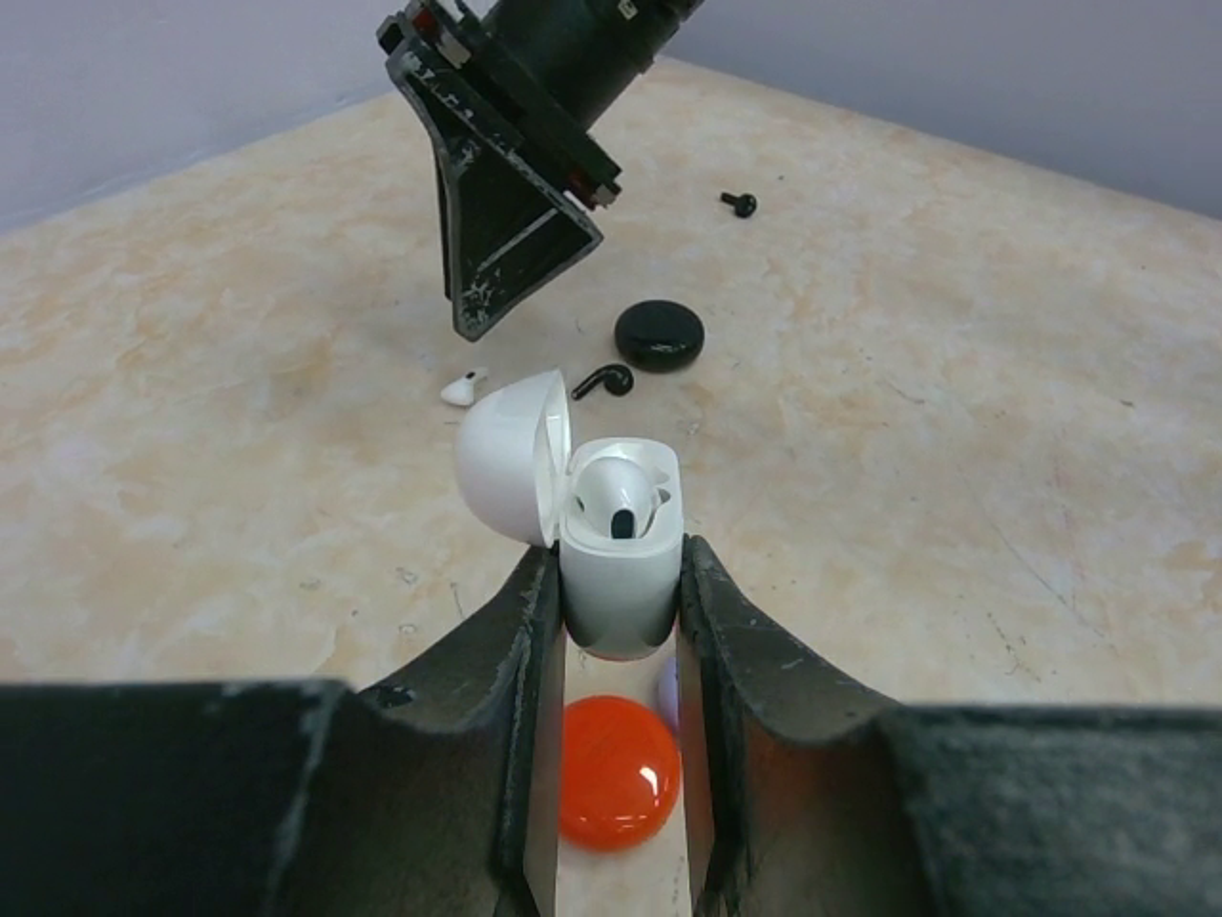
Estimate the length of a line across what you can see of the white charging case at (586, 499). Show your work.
True span: about 4.6 cm
Opposite edges: (500, 390), (674, 610)
Apparent span = sqrt((674 - 500)^2 + (610 - 390)^2) = 280 px
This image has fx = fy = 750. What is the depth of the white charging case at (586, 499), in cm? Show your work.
Depth = focal length * true span / apparent span = 750 * 4.6 / 280 = 12.3 cm
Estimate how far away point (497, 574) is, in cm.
30.9
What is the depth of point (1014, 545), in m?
0.33
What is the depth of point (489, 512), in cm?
11.8
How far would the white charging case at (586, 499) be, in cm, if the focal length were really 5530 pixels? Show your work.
Depth = focal length * true span / apparent span = 5530 * 4.6 / 280 = 90.8 cm
